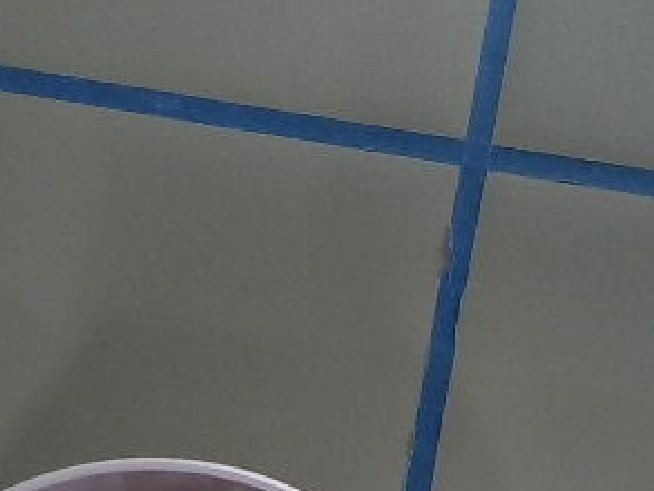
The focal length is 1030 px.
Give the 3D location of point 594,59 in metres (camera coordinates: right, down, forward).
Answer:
(0.103, -0.072, 0.389)

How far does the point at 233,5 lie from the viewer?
16.14 inches

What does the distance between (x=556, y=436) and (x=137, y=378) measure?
0.527ft

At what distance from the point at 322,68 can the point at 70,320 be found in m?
0.138

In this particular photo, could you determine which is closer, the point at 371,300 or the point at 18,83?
the point at 371,300

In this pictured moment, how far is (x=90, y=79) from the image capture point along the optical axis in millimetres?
415

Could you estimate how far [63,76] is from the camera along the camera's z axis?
41.6 cm

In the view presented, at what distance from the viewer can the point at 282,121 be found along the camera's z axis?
403 mm

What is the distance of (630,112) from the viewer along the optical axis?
0.386m

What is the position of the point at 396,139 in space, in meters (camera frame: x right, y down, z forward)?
(0.027, -0.041, 0.397)

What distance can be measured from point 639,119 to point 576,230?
0.161ft

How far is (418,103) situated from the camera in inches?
15.62

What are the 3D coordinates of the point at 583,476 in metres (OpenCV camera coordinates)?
(0.095, 0.086, 0.376)

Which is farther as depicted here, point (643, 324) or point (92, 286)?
point (92, 286)

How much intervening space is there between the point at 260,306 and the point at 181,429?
0.180 feet

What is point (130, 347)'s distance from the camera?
0.403m

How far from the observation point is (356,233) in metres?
0.396

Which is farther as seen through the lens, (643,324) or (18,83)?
(18,83)

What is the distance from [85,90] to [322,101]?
9.3 centimetres

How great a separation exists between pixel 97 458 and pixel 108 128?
0.418ft

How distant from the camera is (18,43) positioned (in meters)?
0.420
